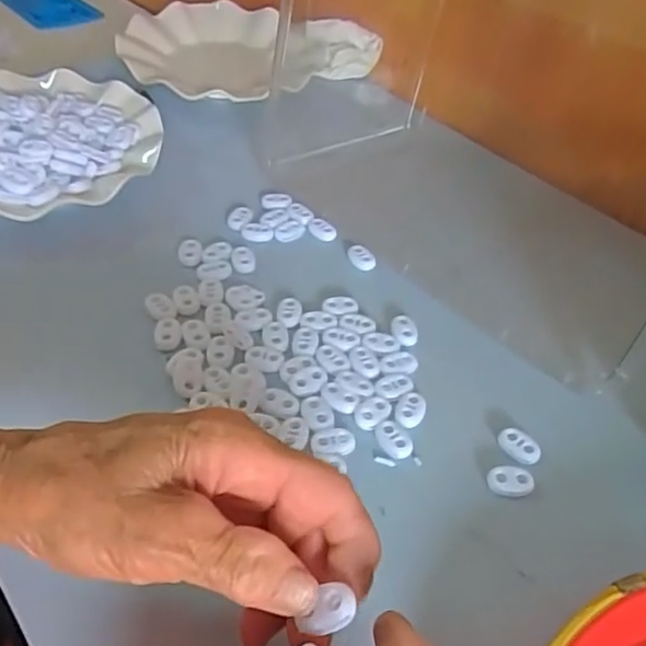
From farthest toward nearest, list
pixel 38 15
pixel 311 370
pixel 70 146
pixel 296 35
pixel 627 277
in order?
pixel 38 15 > pixel 296 35 > pixel 627 277 > pixel 70 146 > pixel 311 370

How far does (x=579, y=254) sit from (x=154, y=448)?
43.8 centimetres

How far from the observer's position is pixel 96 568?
202 mm

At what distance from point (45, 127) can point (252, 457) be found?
1.186 feet

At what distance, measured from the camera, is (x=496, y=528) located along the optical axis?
1.009 feet

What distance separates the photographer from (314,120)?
21.96 inches

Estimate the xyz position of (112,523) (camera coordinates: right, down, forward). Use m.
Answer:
(-0.063, 0.060, 0.198)

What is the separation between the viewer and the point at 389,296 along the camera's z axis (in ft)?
1.42

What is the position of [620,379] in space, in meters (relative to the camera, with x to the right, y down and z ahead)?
(0.158, 0.030, 0.353)

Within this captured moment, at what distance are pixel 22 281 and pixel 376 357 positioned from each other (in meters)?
0.23

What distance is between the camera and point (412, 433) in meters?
0.34

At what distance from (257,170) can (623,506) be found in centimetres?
34.1

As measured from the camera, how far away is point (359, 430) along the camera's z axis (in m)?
0.34

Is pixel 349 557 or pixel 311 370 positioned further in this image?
pixel 311 370

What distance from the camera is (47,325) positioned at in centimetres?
44.6

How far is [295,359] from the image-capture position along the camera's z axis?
1.219 ft

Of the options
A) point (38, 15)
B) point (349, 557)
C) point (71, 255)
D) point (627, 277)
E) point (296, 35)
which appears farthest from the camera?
point (38, 15)

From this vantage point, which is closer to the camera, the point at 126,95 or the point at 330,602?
the point at 330,602

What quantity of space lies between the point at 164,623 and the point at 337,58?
1.694 ft

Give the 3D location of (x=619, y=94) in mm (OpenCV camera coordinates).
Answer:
(198, -152, 443)

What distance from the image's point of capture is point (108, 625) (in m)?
0.27

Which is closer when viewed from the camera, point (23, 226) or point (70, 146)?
point (23, 226)
